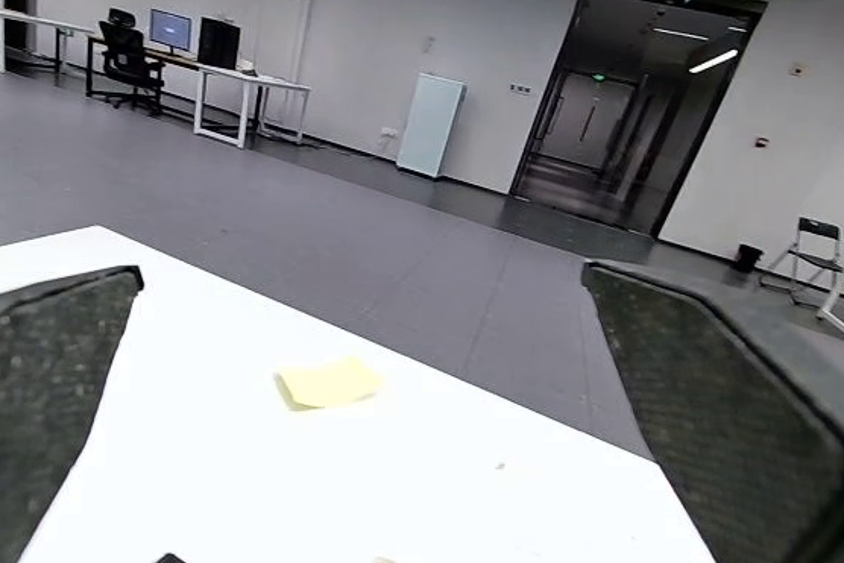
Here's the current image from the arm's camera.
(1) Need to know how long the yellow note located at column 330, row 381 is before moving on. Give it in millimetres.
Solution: 98 millimetres
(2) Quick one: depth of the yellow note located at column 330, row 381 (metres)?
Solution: 0.417 metres
